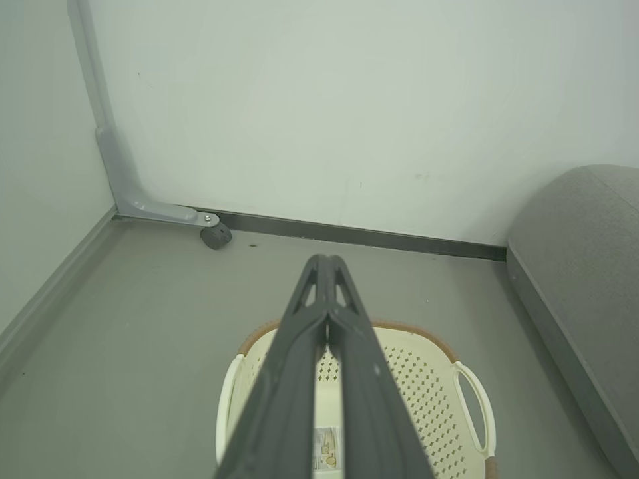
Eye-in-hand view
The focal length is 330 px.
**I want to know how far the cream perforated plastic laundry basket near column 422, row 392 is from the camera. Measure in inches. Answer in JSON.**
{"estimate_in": 19.2}

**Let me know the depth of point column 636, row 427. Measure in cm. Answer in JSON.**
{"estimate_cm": 40.5}

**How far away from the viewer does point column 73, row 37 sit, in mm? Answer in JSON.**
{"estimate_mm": 509}

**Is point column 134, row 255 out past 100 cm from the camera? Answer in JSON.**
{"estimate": false}

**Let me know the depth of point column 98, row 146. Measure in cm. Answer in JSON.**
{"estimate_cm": 61.4}

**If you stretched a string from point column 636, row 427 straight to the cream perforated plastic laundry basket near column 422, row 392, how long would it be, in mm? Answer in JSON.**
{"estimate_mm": 292}

